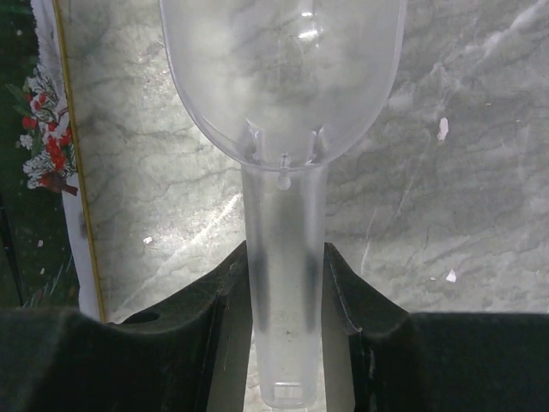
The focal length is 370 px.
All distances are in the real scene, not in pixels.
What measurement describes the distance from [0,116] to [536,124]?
0.577ft

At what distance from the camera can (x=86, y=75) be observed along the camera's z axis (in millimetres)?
139

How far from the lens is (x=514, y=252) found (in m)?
0.152

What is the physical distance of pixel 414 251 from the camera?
6.14 inches

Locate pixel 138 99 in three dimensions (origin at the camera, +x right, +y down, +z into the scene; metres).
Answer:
(-0.050, -0.039, 0.141)

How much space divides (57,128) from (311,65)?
0.303 ft

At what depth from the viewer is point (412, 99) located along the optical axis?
0.431 ft

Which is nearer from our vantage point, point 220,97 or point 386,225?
point 220,97

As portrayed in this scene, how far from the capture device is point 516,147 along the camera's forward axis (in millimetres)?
134

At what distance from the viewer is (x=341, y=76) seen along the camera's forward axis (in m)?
0.122

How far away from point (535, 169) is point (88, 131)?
0.571 feet

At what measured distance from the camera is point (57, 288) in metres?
0.145

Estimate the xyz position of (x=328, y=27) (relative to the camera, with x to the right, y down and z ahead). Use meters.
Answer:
(0.018, -0.058, 0.120)

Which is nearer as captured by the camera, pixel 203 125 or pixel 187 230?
pixel 203 125

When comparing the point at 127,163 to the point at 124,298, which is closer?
the point at 127,163

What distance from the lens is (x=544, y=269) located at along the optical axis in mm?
154

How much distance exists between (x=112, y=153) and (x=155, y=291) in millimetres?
66
